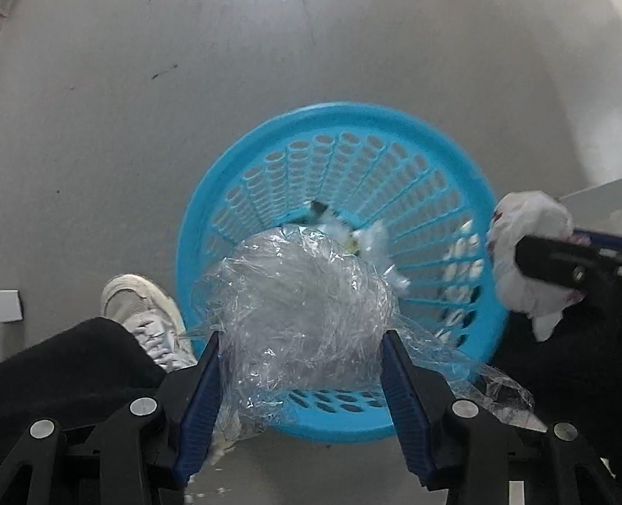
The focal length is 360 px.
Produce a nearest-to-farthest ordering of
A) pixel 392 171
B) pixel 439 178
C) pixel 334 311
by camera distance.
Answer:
pixel 334 311, pixel 439 178, pixel 392 171

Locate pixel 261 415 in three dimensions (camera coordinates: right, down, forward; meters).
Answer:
(-0.015, 0.049, 0.099)

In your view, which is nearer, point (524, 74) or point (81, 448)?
point (81, 448)

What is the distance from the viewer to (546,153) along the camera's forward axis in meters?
0.579

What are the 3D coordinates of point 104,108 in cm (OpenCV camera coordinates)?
(-34.6, -24.4, 49.2)

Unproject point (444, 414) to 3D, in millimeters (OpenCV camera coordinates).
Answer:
(31, 37, 72)

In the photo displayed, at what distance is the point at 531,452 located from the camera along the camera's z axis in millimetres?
61

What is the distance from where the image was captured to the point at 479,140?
0.561 m

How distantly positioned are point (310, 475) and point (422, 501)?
0.216 metres

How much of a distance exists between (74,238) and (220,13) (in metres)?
0.467

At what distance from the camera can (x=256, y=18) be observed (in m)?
0.537

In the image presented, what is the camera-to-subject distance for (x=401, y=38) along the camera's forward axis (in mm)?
565

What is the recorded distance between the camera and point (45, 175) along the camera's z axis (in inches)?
18.50

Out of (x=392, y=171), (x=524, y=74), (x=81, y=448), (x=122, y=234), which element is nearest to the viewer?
(x=81, y=448)

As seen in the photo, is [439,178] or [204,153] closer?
[439,178]

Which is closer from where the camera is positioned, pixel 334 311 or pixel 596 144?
pixel 334 311

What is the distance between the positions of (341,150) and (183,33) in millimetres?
436

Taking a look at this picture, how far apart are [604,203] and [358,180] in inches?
17.68

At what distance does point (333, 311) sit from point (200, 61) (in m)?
0.563

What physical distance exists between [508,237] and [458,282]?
0.198 metres

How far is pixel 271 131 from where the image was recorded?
0.870 feet

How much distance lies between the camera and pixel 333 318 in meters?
0.112

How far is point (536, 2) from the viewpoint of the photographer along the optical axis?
25.03 inches
